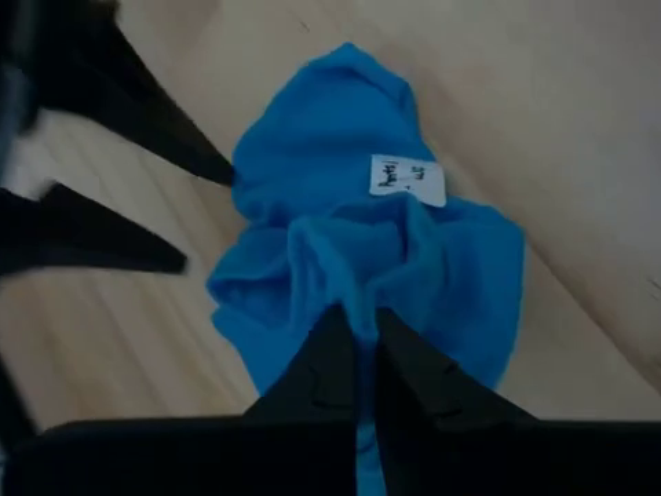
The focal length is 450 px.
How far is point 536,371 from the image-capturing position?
0.733 feet

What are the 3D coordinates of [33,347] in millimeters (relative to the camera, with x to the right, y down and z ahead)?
(-247, 83, 368)

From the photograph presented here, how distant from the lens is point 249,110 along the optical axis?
288mm

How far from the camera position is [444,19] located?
0.241 metres

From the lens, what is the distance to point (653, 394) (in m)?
0.204

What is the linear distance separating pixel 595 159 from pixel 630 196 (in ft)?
0.077

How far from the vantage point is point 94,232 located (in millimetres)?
191

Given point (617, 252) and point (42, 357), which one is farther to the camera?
point (42, 357)

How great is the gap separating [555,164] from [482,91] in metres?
0.053

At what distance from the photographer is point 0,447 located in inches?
14.25

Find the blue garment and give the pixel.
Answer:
(347, 273)

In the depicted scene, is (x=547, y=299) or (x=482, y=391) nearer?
(x=482, y=391)

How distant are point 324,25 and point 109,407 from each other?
31.0 centimetres

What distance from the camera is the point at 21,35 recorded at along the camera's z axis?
0.435 feet

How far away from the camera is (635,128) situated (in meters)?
0.207

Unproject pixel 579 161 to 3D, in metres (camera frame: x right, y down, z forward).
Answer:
(0.122, -0.042, 0.216)

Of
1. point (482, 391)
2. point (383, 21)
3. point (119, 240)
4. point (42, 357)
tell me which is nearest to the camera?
point (482, 391)

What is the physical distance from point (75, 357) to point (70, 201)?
0.204m
